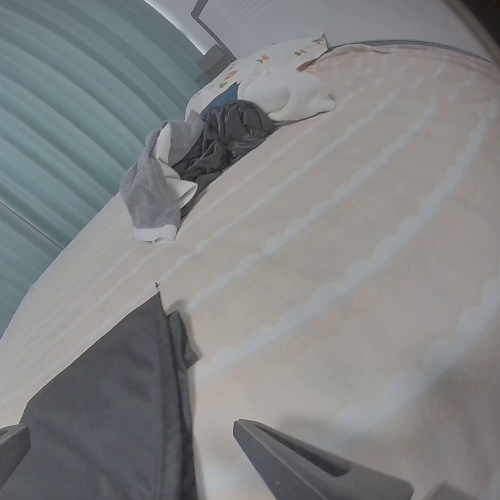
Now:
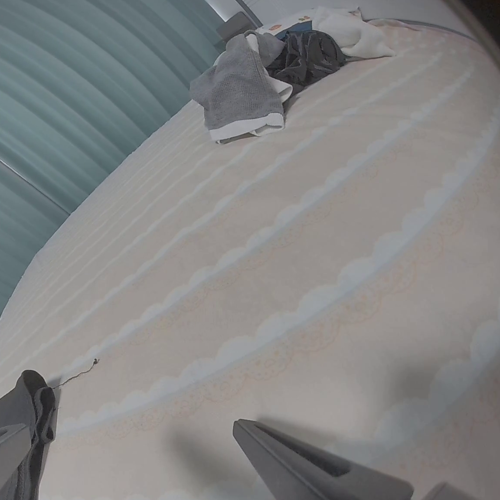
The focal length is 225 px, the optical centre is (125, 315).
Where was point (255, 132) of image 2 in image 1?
[154, 241]
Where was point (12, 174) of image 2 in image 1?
[8, 211]
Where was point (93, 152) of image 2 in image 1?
[81, 192]
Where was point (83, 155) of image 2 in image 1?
[72, 194]
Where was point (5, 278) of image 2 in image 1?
[6, 303]
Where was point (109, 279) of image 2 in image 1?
[50, 356]
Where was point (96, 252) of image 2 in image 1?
[53, 322]
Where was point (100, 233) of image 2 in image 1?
[61, 301]
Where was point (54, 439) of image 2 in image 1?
hidden
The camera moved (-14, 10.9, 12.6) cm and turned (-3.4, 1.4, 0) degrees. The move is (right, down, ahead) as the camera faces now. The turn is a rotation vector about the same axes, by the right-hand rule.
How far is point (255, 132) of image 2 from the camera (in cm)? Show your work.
Match in image 1: (154, 241)
Lens distortion: too large to triangulate
Estimated depth ≈ 22.8 cm
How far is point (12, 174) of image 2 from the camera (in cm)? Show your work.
Match in image 1: (8, 211)
Lens distortion: too large to triangulate
Estimated depth ≈ 134.7 cm
